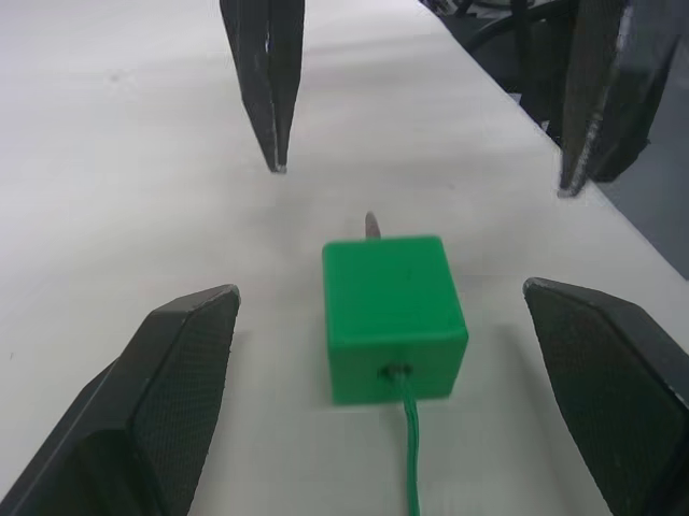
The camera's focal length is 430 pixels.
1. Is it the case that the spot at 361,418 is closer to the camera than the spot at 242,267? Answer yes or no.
Yes
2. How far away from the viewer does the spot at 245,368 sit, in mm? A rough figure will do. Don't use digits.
One hundred nine millimetres
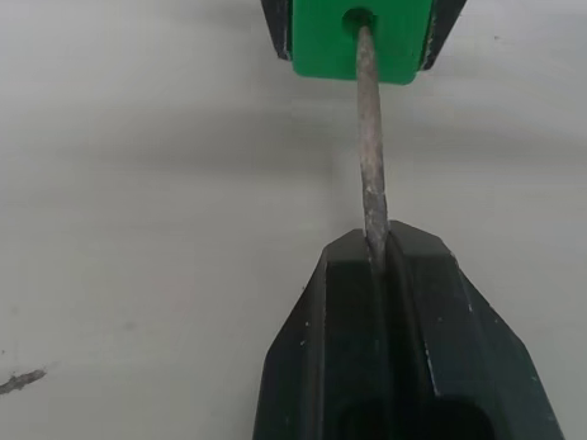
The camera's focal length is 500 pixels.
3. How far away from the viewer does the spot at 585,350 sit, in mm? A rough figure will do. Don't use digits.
Ninety-four millimetres
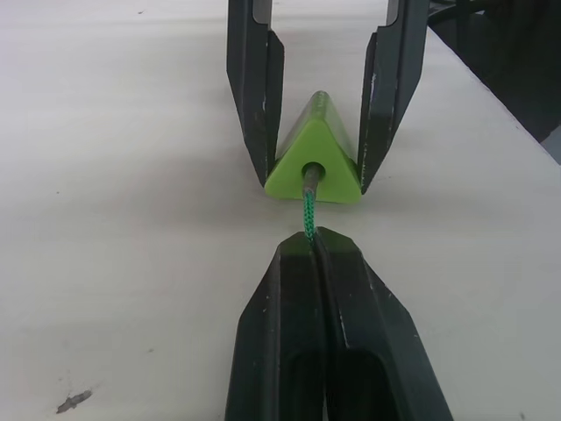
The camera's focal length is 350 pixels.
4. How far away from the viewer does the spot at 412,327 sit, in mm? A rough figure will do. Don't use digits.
Sixty-five millimetres
